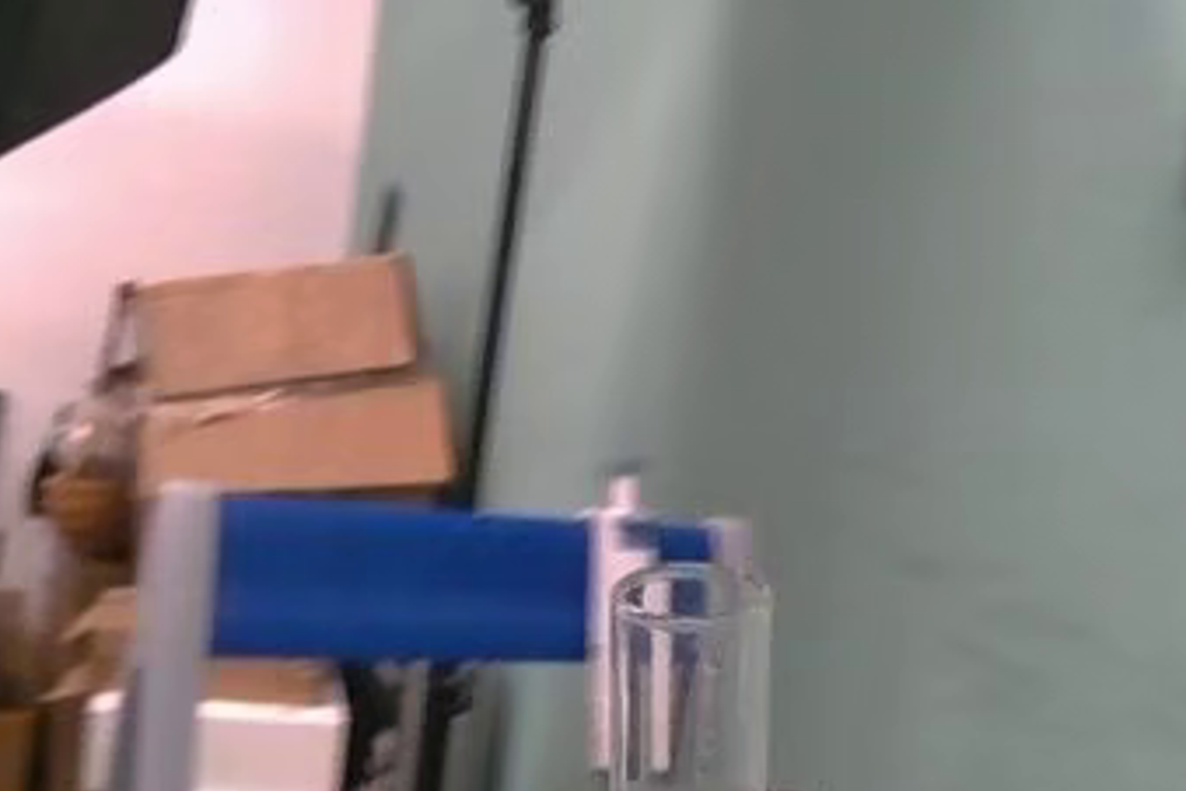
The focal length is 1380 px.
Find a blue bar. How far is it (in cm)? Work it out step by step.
Location: (323, 579)
Opposite edges: (219, 576), (586, 587)
Apparent size = √((586 - 219)² + (587 - 576)²) = 367 px
True size ≈ 17.6 cm
Distance = focal length × true size / apparent size = 1380 × 17.6 / 367 = 66.2 cm
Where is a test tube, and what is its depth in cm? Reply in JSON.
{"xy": [690, 761], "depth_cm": 14.8}
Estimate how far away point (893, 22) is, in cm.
116.6
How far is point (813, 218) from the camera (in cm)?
125.0
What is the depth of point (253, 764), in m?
1.73
